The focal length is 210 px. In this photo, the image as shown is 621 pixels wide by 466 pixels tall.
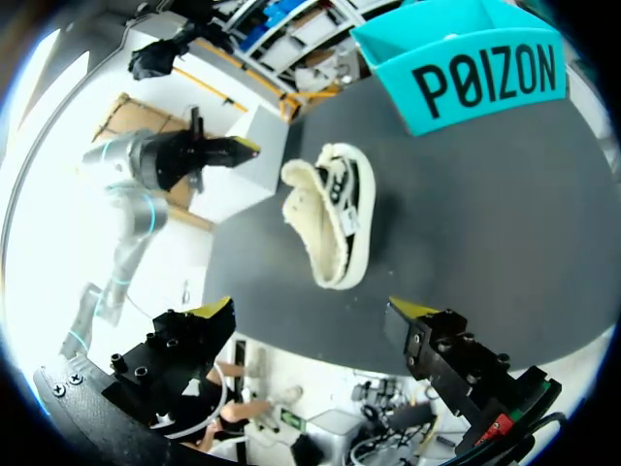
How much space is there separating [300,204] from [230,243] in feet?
1.363

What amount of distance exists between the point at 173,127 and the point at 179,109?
0.246 meters

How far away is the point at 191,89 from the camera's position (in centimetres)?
144.6

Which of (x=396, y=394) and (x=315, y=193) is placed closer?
(x=315, y=193)

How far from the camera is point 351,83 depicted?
4.328ft

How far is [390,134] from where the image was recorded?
1.122ft

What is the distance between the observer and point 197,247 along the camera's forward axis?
1.436 metres

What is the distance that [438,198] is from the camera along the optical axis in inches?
9.90

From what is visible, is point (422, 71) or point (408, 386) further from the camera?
point (408, 386)

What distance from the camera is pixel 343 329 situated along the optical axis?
28.9 centimetres

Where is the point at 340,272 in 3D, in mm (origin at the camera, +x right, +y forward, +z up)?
(39, 273, -56)

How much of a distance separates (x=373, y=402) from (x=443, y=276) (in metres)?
0.868

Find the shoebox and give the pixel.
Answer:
(466, 69)

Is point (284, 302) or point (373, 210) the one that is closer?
point (373, 210)

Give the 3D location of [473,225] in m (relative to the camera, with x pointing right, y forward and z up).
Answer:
(0.209, 0.206, 0.006)

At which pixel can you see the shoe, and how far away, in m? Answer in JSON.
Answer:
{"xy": [335, 214], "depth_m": 0.264}

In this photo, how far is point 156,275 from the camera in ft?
3.766

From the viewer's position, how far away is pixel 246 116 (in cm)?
61.1

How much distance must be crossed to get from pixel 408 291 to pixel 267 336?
0.310 m
